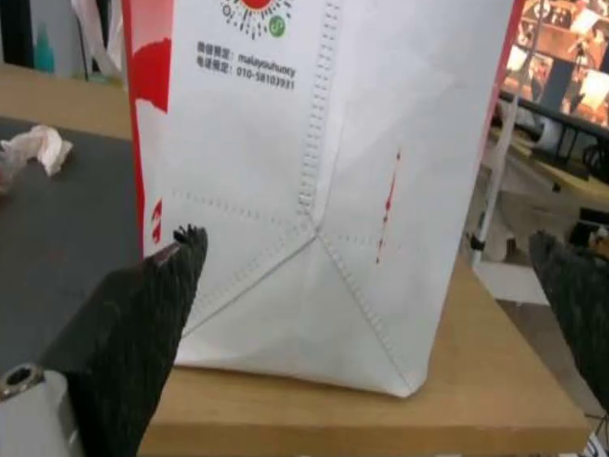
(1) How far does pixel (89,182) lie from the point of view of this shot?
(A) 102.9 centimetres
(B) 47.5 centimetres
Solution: B
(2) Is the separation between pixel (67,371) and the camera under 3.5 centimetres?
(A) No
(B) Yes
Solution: A
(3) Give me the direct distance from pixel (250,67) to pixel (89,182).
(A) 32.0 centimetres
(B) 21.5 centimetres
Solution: A
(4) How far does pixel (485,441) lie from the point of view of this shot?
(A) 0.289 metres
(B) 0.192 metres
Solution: A
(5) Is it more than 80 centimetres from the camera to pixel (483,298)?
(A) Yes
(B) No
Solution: B
